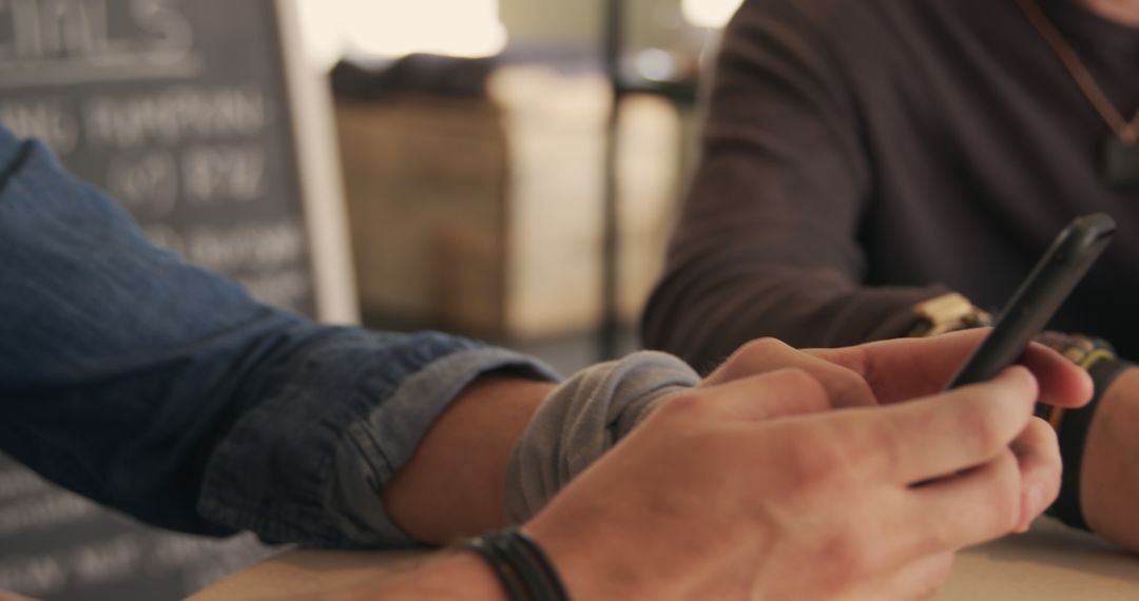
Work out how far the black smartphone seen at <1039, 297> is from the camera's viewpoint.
78.4 cm
